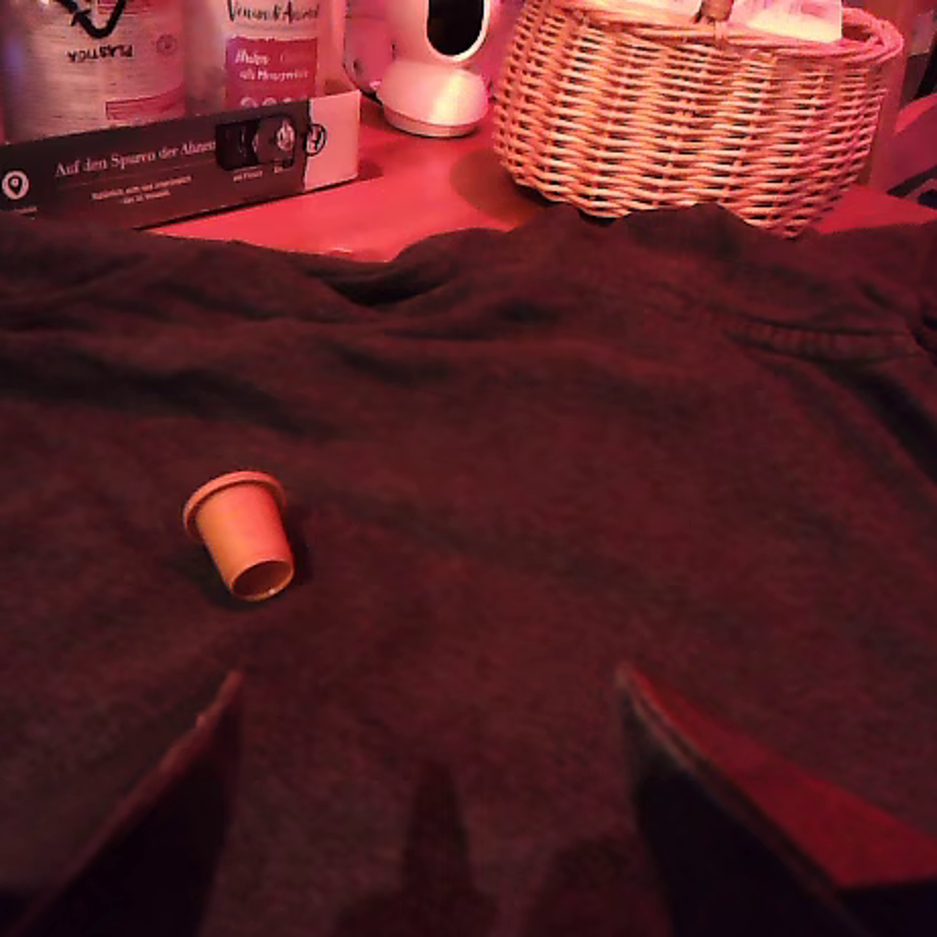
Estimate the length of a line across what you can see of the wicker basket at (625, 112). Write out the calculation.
Physical size ≈ 21.6 cm
Opposite edges: (494, 110), (876, 125)
Size in pixels = √((876 - 494)² + (125 - 110)²) = 382 px
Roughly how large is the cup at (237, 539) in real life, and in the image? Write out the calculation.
Physical size ≈ 3.6 cm
Opposite edges: (229, 475), (245, 597)
Size in pixels = √((245 - 229)² + (597 - 475)²) = 123 px
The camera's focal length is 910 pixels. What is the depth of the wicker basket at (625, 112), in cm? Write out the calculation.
Distance from the camera = focal length · physical size / size in pixels = 910 · 21.6 / 382 = 51.5 cm
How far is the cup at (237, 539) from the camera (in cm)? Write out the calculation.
Distance from the camera = focal length · physical size / size in pixels = 910 · 3.6 / 123 = 26.6 cm
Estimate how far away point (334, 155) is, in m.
0.551
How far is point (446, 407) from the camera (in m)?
0.335
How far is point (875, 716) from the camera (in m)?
0.250
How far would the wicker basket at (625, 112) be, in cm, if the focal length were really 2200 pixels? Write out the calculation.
Distance from the camera = focal length · physical size / size in pixels = 2200 · 21.6 / 382 = 124.4 cm
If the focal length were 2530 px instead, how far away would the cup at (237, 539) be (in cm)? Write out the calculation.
Distance from the camera = focal length · physical size / size in pixels = 2530 · 3.6 / 123 = 74.0 cm
